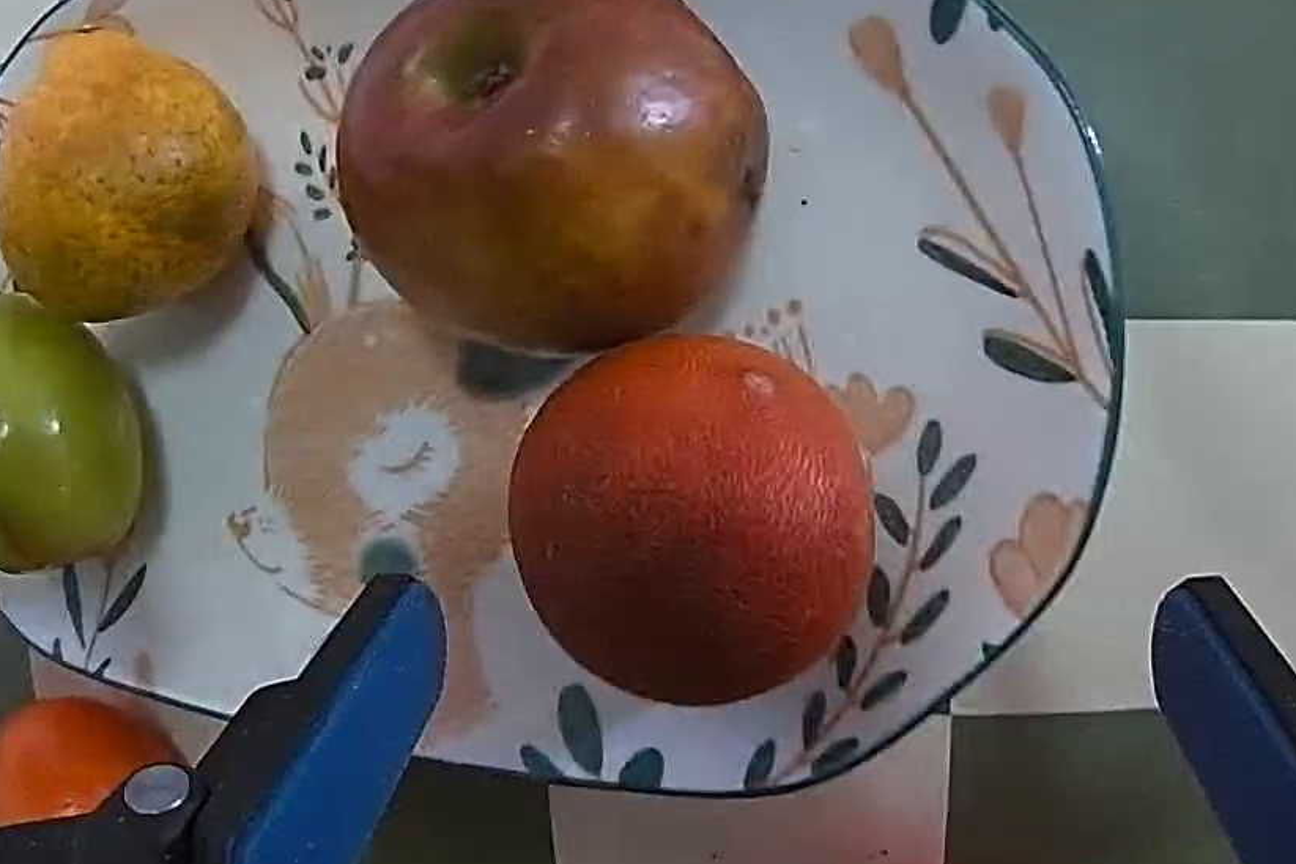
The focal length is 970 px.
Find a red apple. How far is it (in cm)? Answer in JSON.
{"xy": [551, 150], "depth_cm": 12.1}
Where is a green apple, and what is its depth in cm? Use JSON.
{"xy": [55, 433], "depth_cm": 14.7}
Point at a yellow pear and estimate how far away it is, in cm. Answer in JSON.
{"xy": [122, 181], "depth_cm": 14.0}
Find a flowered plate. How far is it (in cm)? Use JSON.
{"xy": [961, 134], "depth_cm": 16.1}
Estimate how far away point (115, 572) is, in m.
0.177
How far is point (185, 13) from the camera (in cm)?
17.5
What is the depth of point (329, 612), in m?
0.172
